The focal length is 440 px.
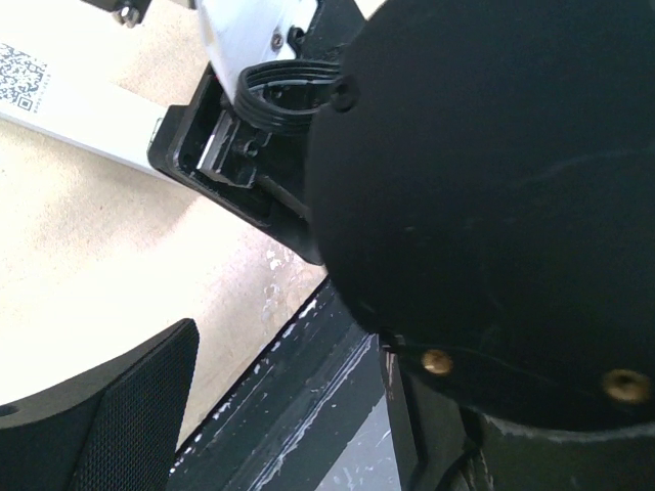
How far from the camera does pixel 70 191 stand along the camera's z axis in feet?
0.77

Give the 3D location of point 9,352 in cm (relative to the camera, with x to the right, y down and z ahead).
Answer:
(-16.5, 5.5, 22.1)

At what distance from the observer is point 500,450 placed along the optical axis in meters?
0.06

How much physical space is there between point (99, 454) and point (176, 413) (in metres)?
0.04

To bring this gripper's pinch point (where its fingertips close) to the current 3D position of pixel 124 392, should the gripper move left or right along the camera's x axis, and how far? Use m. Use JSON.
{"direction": "left", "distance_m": 0.028}

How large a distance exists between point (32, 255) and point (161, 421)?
0.559ft

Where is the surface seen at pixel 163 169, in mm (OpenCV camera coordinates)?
(-51, -24, 134)

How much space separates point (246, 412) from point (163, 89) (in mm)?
217

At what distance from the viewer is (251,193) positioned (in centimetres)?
15.3

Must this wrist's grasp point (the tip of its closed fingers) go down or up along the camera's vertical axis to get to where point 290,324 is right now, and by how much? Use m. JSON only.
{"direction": "down", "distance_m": 0.032}

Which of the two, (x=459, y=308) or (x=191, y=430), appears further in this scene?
(x=191, y=430)

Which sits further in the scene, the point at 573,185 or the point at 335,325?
the point at 335,325

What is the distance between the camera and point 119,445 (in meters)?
0.08

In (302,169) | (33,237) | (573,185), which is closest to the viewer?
(573,185)

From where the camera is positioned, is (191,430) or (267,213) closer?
(267,213)

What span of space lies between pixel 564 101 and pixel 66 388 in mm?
94

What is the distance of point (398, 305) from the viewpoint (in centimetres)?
6.1

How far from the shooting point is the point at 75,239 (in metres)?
0.24

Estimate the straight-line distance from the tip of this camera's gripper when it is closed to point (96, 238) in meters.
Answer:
0.15

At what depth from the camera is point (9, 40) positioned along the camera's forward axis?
21.4 cm

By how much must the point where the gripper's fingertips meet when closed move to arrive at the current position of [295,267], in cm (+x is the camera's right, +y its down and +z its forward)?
(-1.2, -0.9, 17.4)

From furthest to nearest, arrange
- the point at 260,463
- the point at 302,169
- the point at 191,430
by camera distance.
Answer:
the point at 260,463
the point at 191,430
the point at 302,169

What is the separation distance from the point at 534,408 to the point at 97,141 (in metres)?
0.23

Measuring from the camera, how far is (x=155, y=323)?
26.4 cm

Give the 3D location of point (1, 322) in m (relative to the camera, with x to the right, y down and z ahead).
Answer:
(-0.167, 0.039, 0.218)

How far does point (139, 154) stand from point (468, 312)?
0.22 metres

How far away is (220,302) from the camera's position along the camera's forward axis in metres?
0.29
